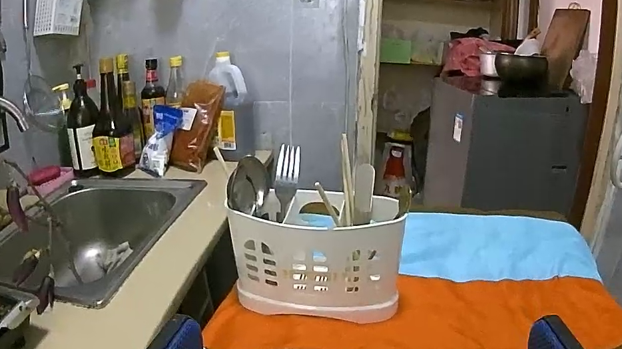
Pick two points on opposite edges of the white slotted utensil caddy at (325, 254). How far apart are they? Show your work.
Physical size ≈ 17.9 cm
Edge pixels: (233, 246), (399, 262)
Apparent size = √((399 - 233)² + (262 - 246)²) = 167 px
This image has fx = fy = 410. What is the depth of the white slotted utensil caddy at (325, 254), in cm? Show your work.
Depth = focal length · physical size / apparent size = 410 · 17.9 / 167 = 43.9 cm
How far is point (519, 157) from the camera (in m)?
1.418
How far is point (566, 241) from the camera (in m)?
0.615
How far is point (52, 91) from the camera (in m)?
0.754
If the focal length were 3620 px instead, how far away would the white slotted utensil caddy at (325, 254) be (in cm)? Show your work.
Depth = focal length · physical size / apparent size = 3620 · 17.9 / 167 = 388.0 cm
